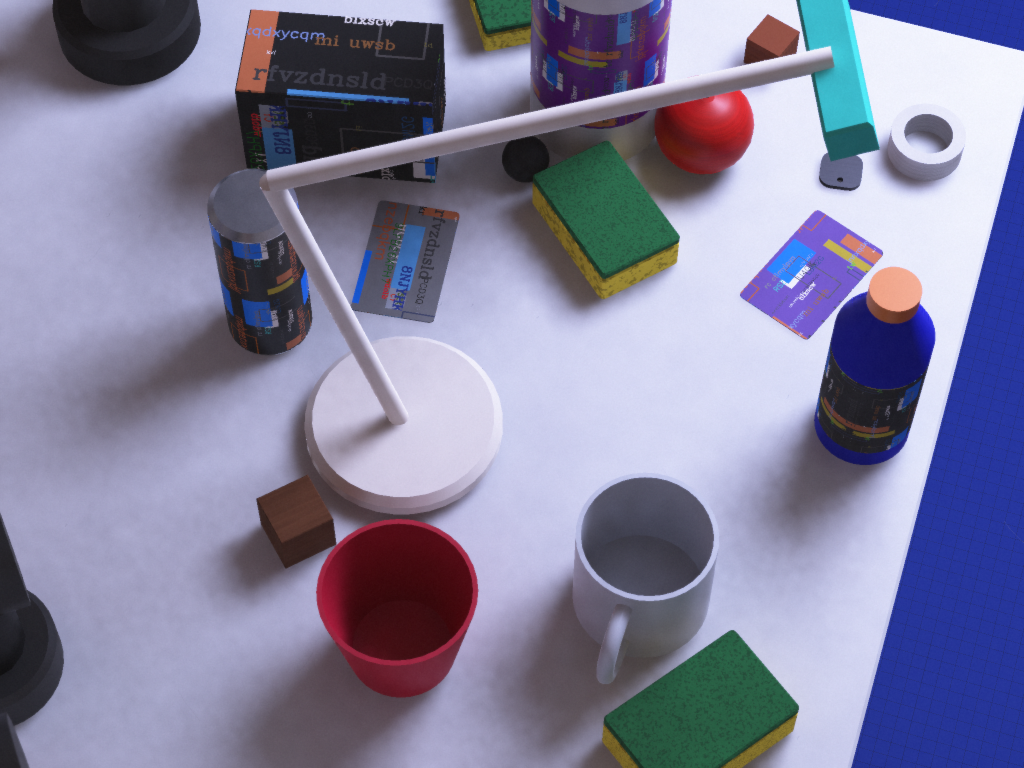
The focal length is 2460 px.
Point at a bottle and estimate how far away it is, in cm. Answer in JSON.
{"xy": [875, 370], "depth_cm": 140.9}
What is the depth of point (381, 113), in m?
1.55
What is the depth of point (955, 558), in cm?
222.2
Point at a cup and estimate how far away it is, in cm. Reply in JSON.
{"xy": [398, 604], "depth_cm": 144.9}
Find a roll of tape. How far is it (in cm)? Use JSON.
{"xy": [931, 123], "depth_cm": 162.2}
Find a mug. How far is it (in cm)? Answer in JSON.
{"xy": [643, 558], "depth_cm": 146.5}
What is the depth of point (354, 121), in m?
1.56
